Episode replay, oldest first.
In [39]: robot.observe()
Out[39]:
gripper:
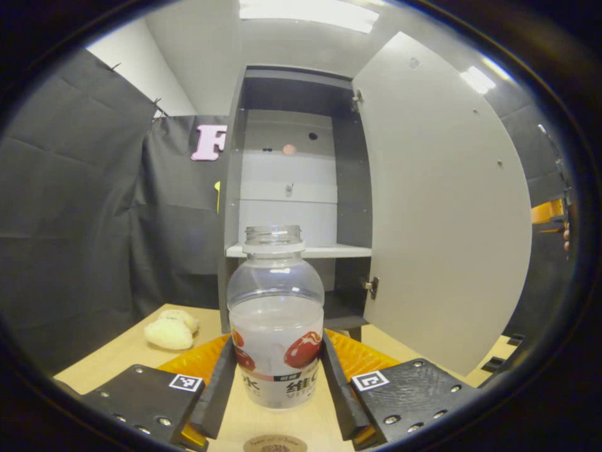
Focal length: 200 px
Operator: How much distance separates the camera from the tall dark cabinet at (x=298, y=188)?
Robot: The tall dark cabinet at (x=298, y=188) sits 29.5 inches from the camera.
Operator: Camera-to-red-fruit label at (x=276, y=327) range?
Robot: Relative to the camera, the red-fruit label at (x=276, y=327) sits at a depth of 3.7 inches.
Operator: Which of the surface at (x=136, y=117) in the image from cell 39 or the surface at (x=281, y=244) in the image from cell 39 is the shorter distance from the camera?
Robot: In the depth comparison of the surface at (x=136, y=117) in the image from cell 39 and the surface at (x=281, y=244) in the image from cell 39, the closer one is the surface at (x=281, y=244) in the image from cell 39.
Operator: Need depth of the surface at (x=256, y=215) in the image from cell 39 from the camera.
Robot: The depth of the surface at (x=256, y=215) in the image from cell 39 is 27.6 inches.
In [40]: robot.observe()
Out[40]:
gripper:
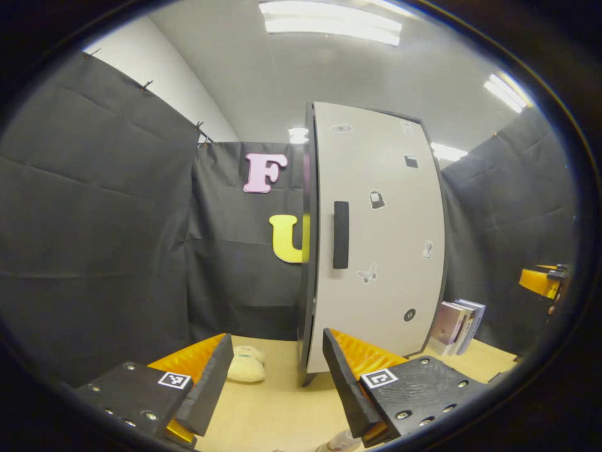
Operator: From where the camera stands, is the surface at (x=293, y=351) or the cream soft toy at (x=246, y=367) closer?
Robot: Between the surface at (x=293, y=351) and the cream soft toy at (x=246, y=367), the one closer to the camera is the cream soft toy at (x=246, y=367).
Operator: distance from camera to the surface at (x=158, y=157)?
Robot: In this image, the depth of the surface at (x=158, y=157) is roughly 35.5 inches.
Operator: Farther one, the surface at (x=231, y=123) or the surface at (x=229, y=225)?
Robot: When the surface at (x=231, y=123) and the surface at (x=229, y=225) are compared by camera distance, the farther is the surface at (x=231, y=123).
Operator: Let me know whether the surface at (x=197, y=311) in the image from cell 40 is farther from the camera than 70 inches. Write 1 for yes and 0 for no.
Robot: 0
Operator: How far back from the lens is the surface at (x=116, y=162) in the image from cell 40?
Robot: The camera's distance to the surface at (x=116, y=162) in the image from cell 40 comes out to 23.3 inches.
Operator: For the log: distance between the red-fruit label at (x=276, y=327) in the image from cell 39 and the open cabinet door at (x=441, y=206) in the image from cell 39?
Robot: The open cabinet door at (x=441, y=206) in the image from cell 39 lies at a distance from the red-fruit label at (x=276, y=327) in the image from cell 39 of about 13.2 inches.
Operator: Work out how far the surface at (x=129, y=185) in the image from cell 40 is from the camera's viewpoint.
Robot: The picture puts the surface at (x=129, y=185) in the image from cell 40 at a depth of 27.2 inches.
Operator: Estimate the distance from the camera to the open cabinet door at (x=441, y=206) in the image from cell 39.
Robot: The open cabinet door at (x=441, y=206) in the image from cell 39 is at a depth of 11.2 inches.
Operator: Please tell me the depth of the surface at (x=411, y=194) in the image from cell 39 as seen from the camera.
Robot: In camera coordinates, the surface at (x=411, y=194) in the image from cell 39 has a depth of 14.2 inches.
